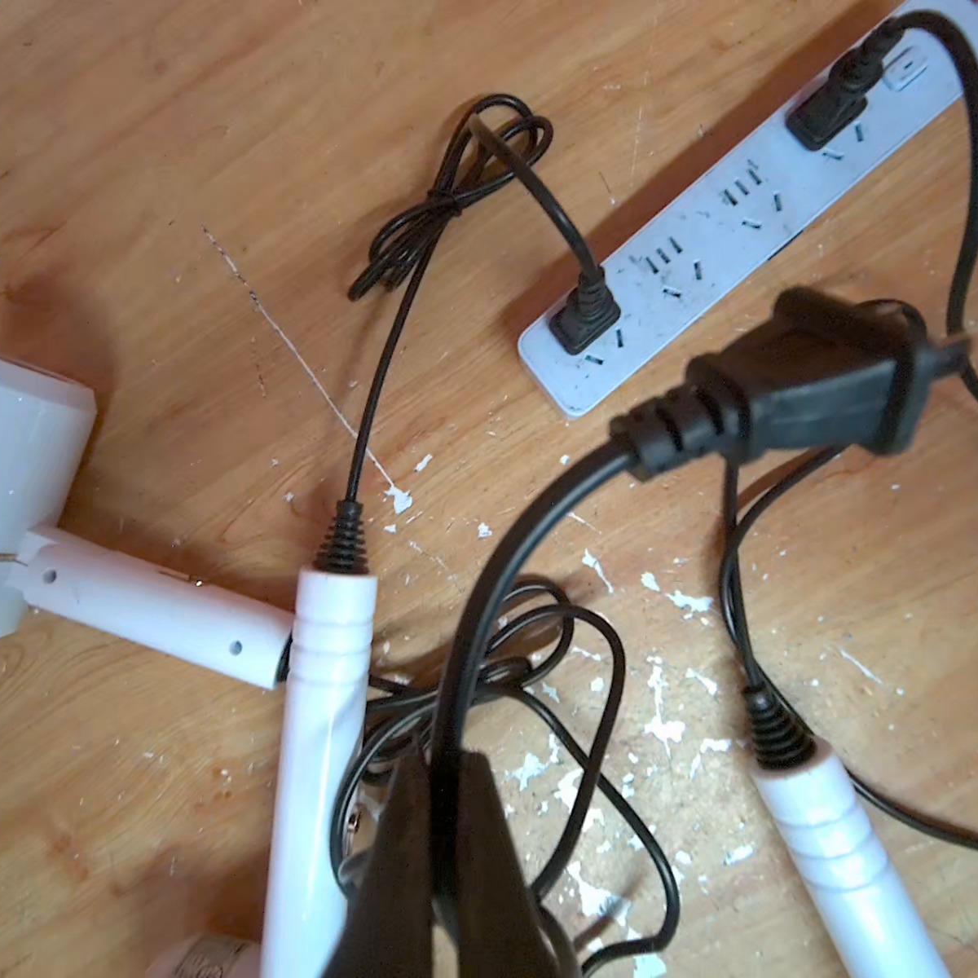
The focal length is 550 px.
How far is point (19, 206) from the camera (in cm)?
30.7
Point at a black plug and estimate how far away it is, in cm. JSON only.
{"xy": [592, 310], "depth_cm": 22.5}
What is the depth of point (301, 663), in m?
0.223
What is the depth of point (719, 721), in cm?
24.6
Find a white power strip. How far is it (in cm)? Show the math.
Location: (766, 191)
Edge pixels: (704, 173), (773, 254)
Span in pixels = √((773 - 704)² + (254 - 173)²) = 106 px
Physical span ≈ 4.3 cm
Depth = focal length × physical span / span in pixels = 550 × 4.3 / 106 = 22.3 cm
